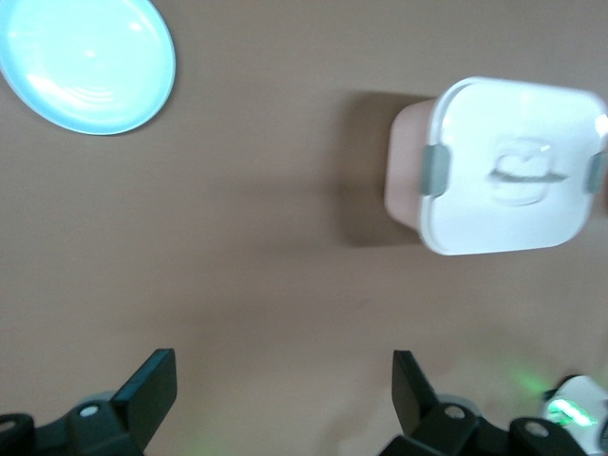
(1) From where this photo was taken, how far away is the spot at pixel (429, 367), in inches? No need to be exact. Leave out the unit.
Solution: 31
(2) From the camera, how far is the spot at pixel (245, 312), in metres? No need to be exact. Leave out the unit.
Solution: 0.60
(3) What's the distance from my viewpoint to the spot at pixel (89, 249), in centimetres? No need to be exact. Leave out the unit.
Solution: 50
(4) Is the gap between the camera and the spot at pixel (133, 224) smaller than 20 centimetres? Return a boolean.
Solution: False
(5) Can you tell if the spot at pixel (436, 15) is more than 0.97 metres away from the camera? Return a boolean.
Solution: False
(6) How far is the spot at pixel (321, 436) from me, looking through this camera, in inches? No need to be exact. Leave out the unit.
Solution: 28
